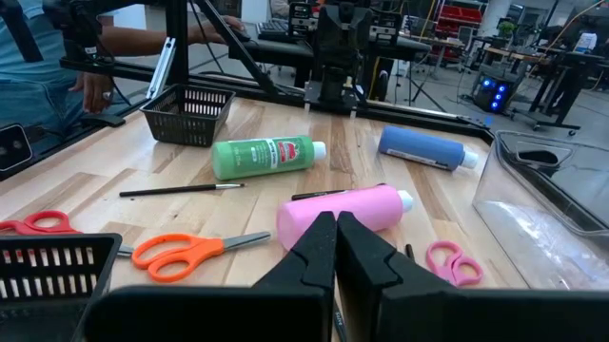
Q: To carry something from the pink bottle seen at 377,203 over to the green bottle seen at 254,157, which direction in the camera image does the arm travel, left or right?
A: left
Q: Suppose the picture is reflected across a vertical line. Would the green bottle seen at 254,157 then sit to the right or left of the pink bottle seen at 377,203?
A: right
